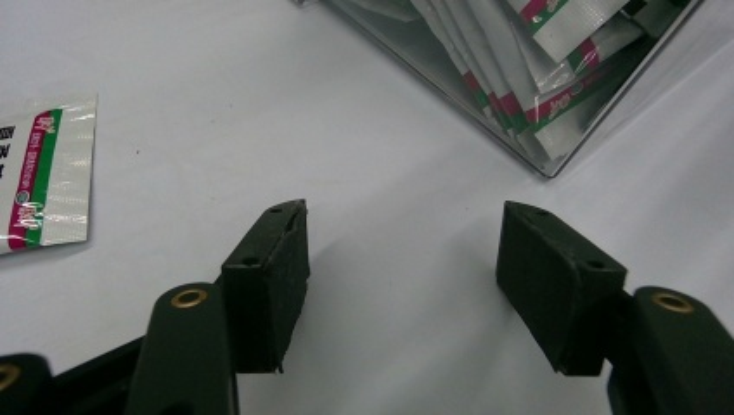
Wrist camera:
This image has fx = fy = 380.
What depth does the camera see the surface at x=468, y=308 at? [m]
0.138 m.

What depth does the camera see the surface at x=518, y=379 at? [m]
0.115 m.

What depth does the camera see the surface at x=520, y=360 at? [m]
0.119 m.

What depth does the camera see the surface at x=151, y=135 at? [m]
0.169 m.

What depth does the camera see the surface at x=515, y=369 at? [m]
0.117 m.

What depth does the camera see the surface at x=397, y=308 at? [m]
0.141 m.

